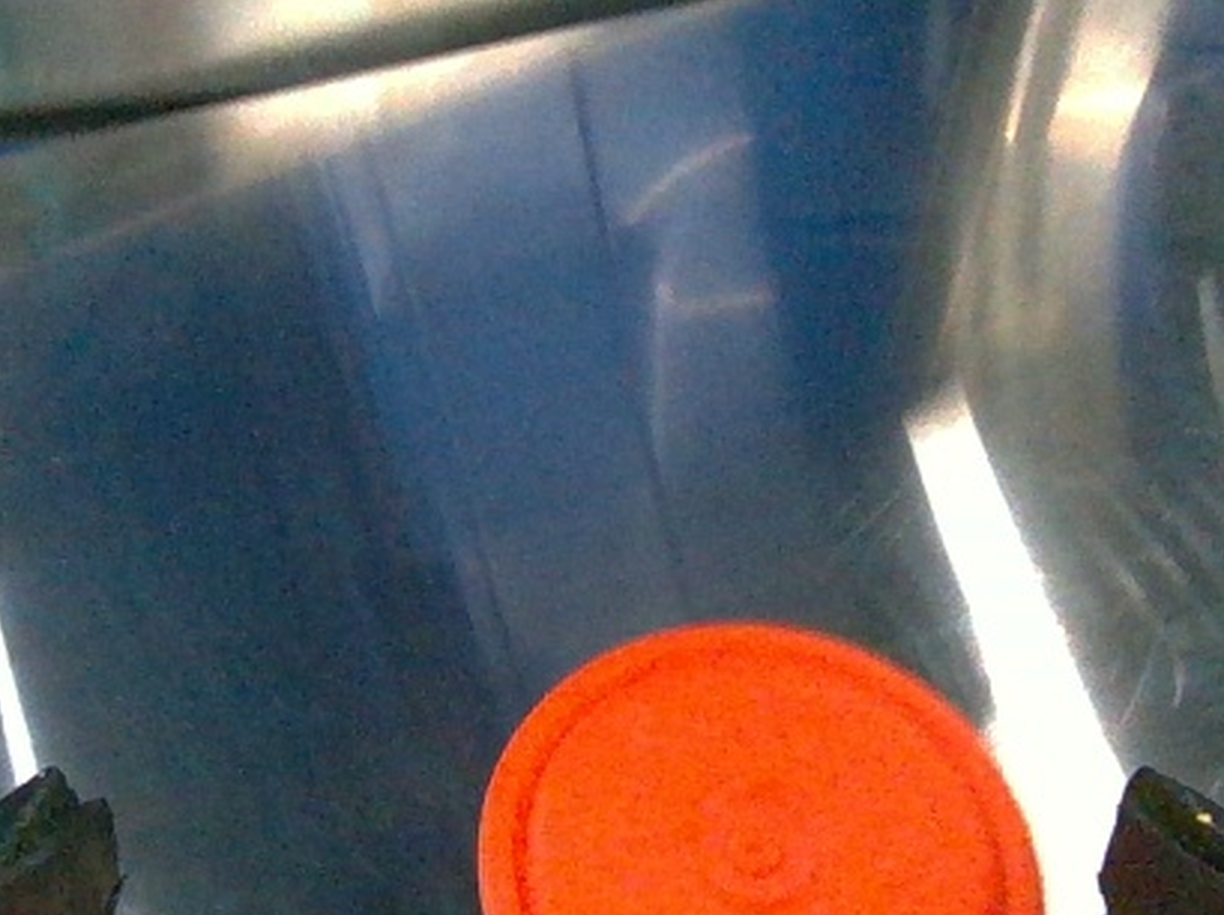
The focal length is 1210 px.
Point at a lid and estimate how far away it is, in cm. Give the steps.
Pixel: (764, 889)
Edges: (483, 885), (1036, 885)
Size in the image = 1036 − 483 = 553 px
Actual size ≈ 4.4 cm
Distance from the camera = focal length × actual size / size in the image = 1210 × 4.4 / 553 = 9.6 cm
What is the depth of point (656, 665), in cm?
10.9
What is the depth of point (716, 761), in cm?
10.2
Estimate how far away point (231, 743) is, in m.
0.220
